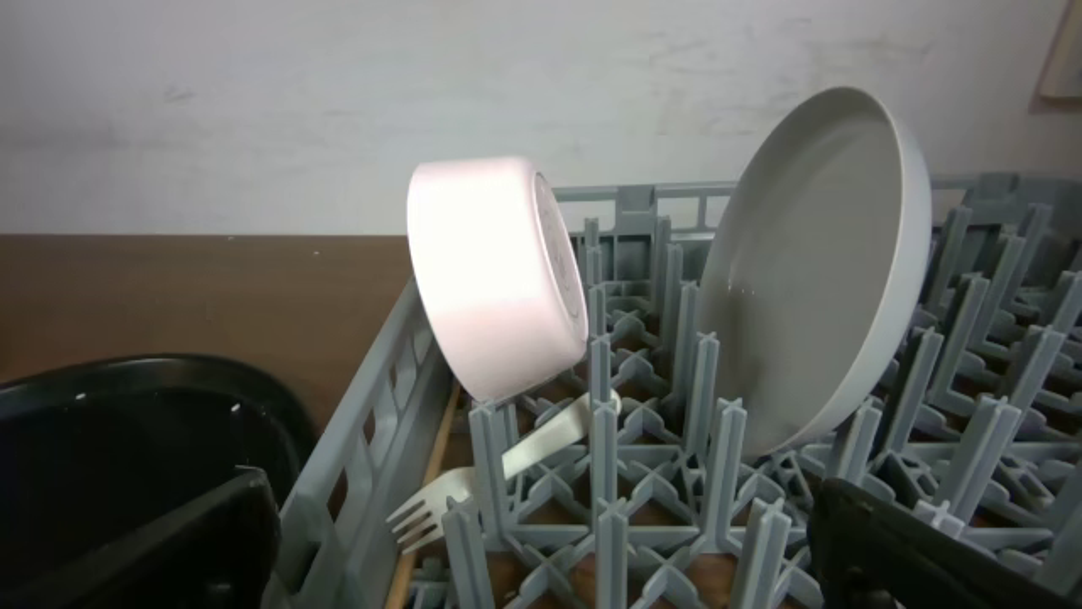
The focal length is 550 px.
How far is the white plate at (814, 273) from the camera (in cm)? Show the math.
Actual span ≈ 16.6 cm
Edges: (745, 455), (878, 102)
Span in pixels = √((878 − 745)² + (455 − 102)²) = 377 px
Distance from the camera = focal length × actual span / span in pixels = 550 × 16.6 / 377 = 24.2 cm
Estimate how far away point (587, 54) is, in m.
0.535
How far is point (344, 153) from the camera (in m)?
0.626
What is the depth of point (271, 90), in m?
0.601
